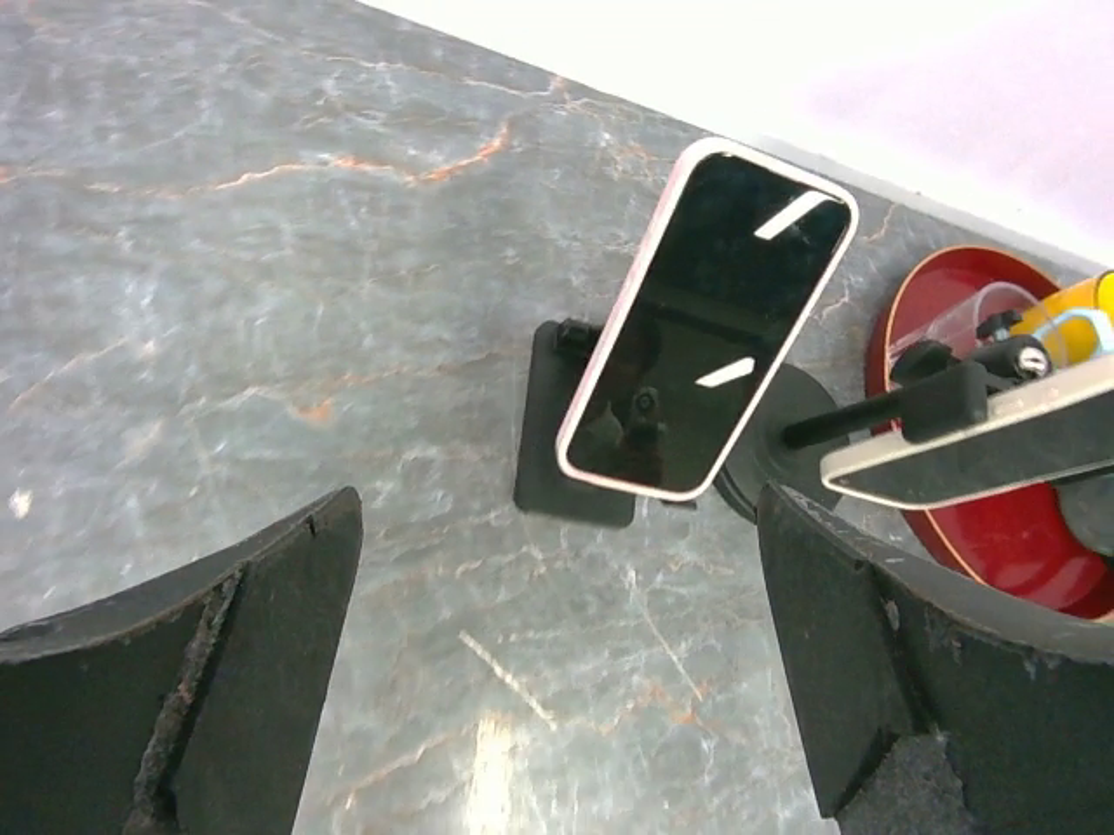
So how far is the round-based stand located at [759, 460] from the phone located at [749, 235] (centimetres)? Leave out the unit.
19.8

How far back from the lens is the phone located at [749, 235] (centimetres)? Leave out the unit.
25.5

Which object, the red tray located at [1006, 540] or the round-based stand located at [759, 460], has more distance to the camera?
red tray

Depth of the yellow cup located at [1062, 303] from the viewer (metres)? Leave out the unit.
0.513

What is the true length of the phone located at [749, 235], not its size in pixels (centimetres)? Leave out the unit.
15.2

